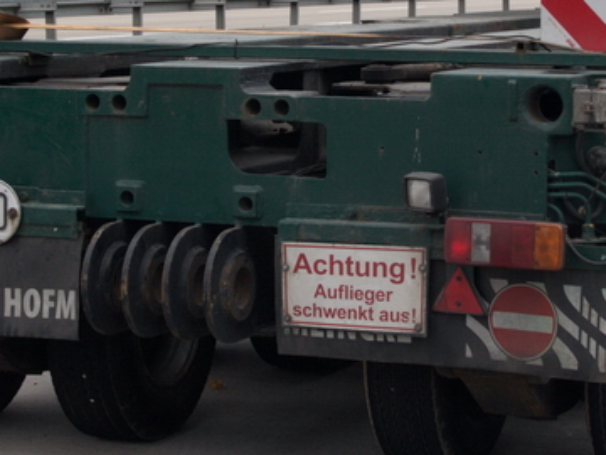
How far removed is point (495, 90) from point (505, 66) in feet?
1.13

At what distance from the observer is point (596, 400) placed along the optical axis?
15.4 feet

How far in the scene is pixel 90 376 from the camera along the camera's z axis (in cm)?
550

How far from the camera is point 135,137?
16.2 ft

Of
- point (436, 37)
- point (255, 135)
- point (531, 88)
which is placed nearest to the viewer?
point (531, 88)

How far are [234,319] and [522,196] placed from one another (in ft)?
3.32

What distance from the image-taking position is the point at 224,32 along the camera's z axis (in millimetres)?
6130

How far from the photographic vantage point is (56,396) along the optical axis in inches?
243

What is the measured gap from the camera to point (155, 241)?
4907 mm

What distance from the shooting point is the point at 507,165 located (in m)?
4.37

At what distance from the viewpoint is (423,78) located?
533 centimetres

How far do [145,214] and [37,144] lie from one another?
433mm

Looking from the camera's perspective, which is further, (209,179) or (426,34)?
(426,34)

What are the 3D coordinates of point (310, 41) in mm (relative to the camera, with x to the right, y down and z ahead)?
(27, -676, 5638)

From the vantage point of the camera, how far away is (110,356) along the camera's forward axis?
5.44m

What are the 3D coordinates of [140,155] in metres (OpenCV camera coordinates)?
(-0.51, -0.23, 4.94)

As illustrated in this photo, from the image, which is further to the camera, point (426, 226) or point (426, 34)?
point (426, 34)

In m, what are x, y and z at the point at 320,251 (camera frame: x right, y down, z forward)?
(0.05, 0.07, 4.60)

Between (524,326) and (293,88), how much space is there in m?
1.49

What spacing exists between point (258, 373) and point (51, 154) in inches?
82.2

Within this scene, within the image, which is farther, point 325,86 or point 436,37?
point 436,37

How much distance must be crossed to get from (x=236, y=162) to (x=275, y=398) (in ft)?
5.51

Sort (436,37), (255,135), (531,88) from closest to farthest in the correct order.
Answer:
1. (531,88)
2. (255,135)
3. (436,37)
